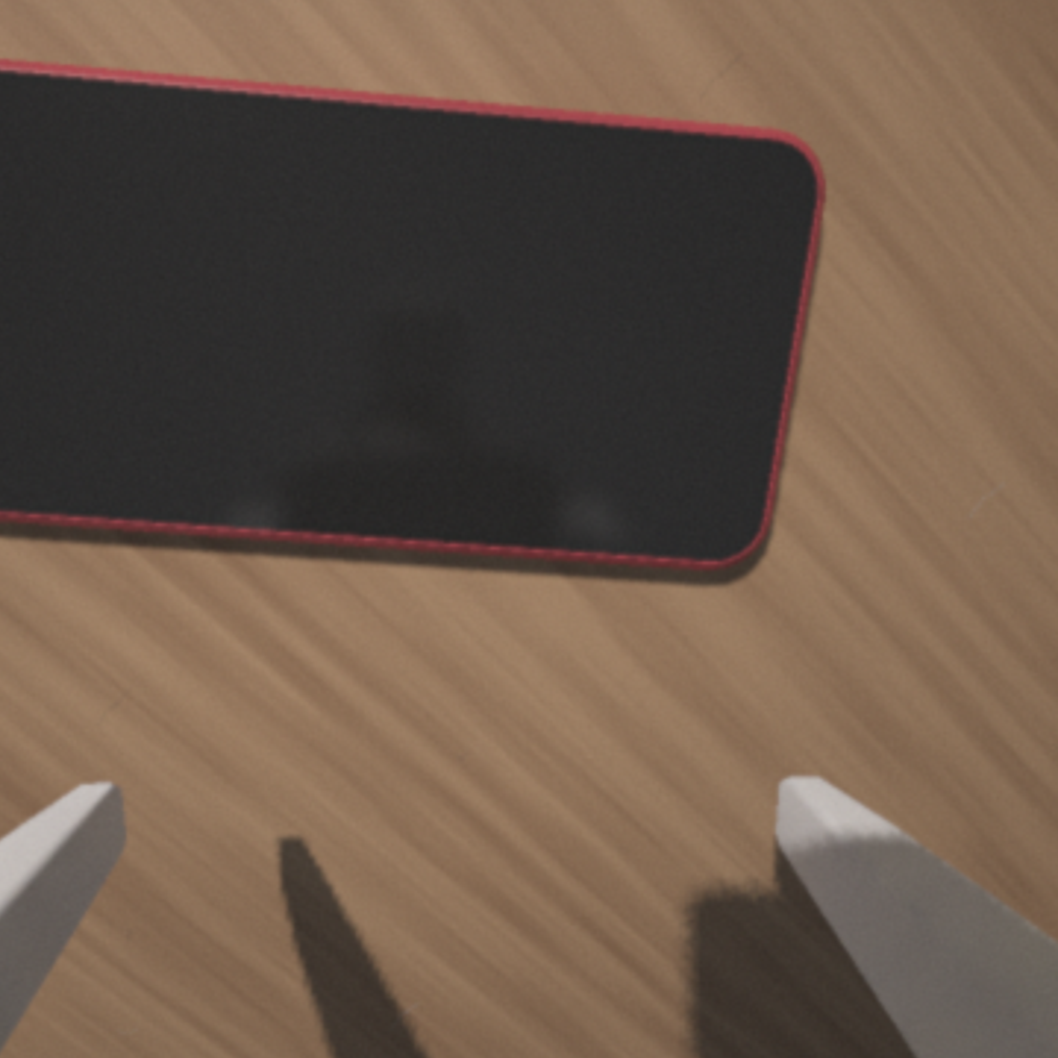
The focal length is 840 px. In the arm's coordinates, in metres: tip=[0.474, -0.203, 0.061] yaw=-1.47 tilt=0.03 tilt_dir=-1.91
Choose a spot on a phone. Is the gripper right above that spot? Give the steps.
Phone: pixel (339, 312)
Where the gripper would land: (440, 682)
Offset right in the image ≈ -0.015 m
Offset up in the image ≈ 0.067 m
Image right, in the arm's axes = (cos(yaw), sin(yaw)) = (cos(-1.47), sin(-1.47)) = (0.101, -0.995)
Image up, in the arm's axes = (-sin(yaw), cos(yaw)) = (0.995, 0.101)
Move = offset right * image right + offset up * image up = -0.015 * (0.101, -0.995) + 0.067 * (0.995, 0.101) = (0.065, 0.022) m
Target = tip + move = (0.474, -0.203) + (0.065, 0.022) = (0.539, -0.181) m
Distance to move = sqrt(0.065^2 + 0.022^2) = 0.069 m
Lined up (within 0.02 m)? 0.069 >= 0.02, so no
